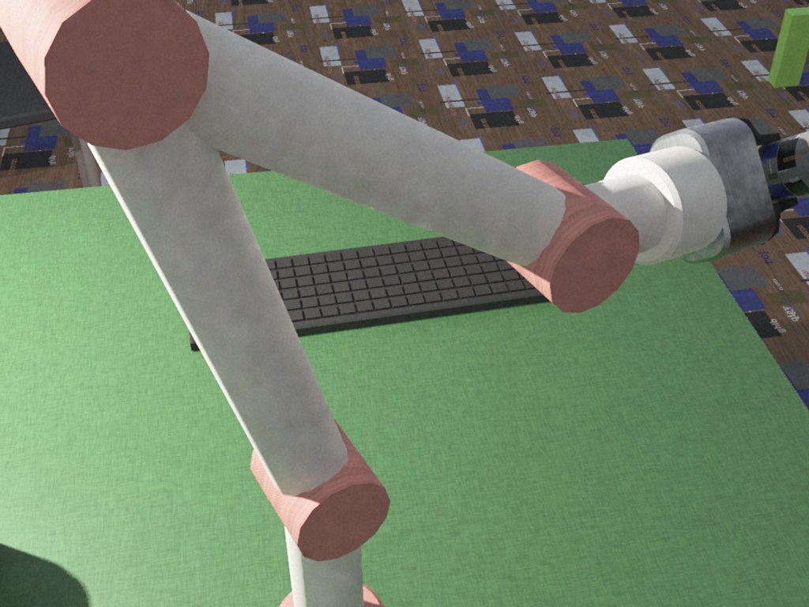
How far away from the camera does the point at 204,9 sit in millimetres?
3865

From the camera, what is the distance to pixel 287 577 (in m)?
0.846

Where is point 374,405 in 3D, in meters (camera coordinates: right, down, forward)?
(-0.030, 0.101, 1.002)

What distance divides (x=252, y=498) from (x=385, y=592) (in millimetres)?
157

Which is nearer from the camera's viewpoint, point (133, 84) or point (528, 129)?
point (133, 84)

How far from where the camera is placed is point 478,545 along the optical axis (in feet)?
2.857

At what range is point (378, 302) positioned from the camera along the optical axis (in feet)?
3.605

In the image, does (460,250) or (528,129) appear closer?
(460,250)

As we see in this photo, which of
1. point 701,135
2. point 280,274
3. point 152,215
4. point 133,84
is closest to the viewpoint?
point 133,84

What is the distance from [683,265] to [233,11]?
304.5cm

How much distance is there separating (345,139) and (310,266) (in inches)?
26.63

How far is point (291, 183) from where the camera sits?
4.305 feet

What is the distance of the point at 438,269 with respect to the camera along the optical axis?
3.751 feet

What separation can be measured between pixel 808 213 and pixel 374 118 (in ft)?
8.481

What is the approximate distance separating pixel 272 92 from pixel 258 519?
529 mm

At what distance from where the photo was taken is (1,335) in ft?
3.551

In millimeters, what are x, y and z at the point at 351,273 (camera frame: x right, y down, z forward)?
(-60, -34, 1139)

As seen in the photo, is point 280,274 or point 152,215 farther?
point 280,274

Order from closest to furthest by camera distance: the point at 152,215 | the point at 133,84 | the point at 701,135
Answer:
the point at 133,84 → the point at 152,215 → the point at 701,135

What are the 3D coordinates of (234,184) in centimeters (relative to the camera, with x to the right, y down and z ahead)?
(-22.1, -15.5, 131.1)

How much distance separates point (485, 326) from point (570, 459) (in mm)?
203

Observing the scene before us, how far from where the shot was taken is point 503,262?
115.3cm

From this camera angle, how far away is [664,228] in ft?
2.110
